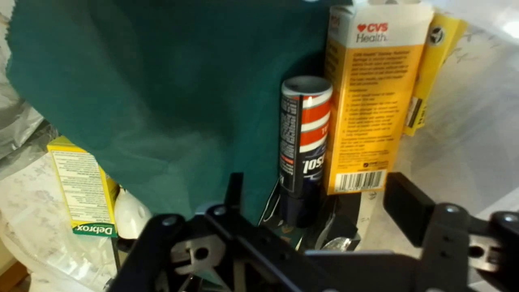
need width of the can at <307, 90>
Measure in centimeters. ~3.4 cm.
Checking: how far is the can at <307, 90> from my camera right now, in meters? ~0.201 m.
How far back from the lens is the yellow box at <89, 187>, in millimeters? ~274 mm.
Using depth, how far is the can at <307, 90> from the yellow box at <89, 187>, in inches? ~8.5 in.
